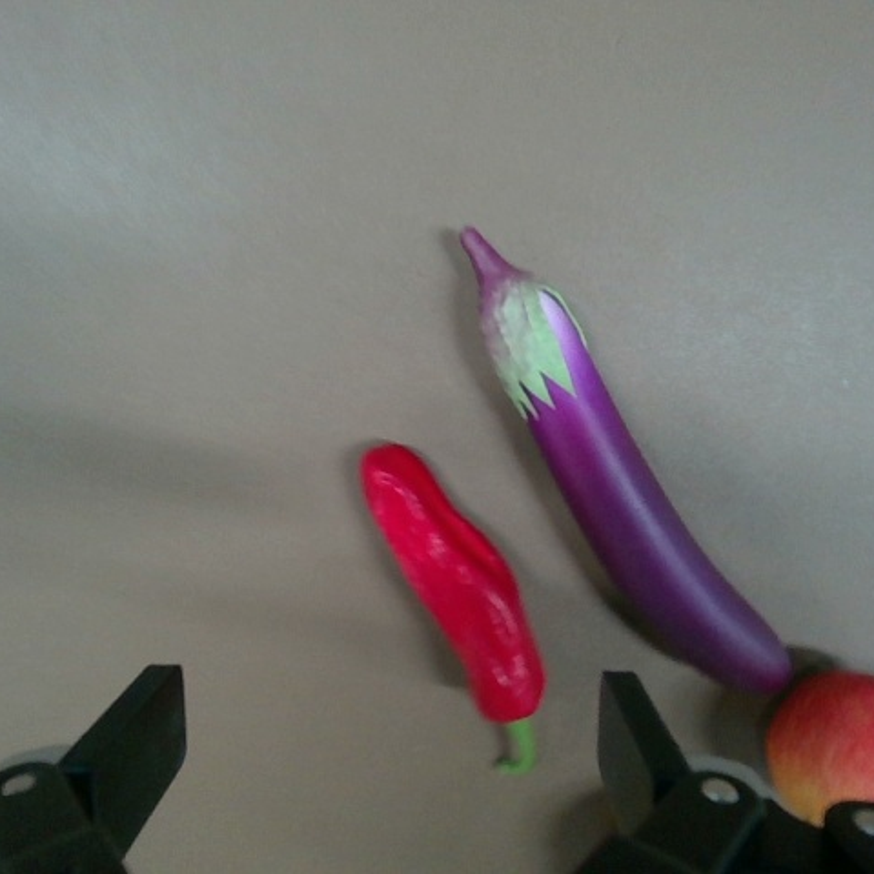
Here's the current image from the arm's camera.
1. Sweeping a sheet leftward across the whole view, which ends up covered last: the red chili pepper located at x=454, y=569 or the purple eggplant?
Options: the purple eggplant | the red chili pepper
the red chili pepper
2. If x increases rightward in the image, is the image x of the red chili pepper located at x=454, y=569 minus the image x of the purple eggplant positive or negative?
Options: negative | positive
negative
